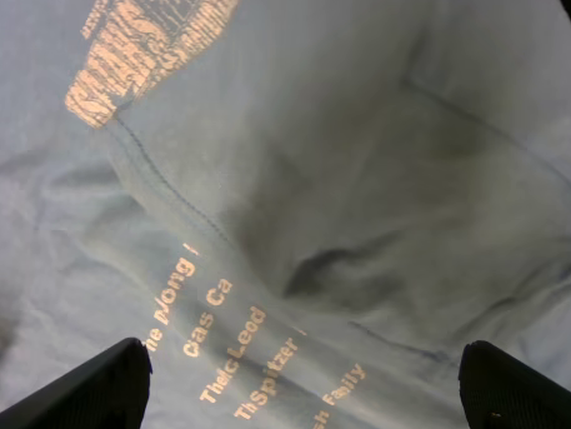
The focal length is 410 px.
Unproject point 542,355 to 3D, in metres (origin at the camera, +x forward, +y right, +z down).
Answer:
(0.172, 0.113, 0.062)

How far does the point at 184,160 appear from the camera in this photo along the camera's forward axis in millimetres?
170

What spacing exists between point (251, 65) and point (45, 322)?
6.59 inches

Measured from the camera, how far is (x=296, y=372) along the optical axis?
7.74 inches

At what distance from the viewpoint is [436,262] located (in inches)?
6.54

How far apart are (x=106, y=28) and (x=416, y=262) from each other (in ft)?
0.505

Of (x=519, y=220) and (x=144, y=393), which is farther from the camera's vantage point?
(x=519, y=220)

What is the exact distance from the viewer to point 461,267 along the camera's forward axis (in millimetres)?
165

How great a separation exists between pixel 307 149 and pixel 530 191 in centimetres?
8.7

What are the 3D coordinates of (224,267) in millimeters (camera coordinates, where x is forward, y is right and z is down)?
(184, -27, 24)

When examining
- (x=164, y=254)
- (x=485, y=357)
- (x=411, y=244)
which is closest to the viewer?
(x=485, y=357)

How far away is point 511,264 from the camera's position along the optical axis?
0.528 feet

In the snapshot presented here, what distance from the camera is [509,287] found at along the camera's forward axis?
164mm

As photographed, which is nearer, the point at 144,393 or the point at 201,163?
the point at 144,393

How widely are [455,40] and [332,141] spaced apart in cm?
5.6

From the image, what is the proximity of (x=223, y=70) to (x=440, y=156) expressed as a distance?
0.089m

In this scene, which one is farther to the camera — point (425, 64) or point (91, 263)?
point (91, 263)

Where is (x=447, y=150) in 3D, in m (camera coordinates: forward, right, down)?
(0.151, 0.062, -0.024)

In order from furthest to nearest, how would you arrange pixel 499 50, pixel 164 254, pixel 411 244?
pixel 164 254
pixel 411 244
pixel 499 50

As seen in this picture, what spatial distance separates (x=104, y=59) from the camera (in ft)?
0.530

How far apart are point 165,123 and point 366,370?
0.143 meters

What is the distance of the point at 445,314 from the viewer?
173 millimetres

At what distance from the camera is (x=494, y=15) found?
5.26 inches
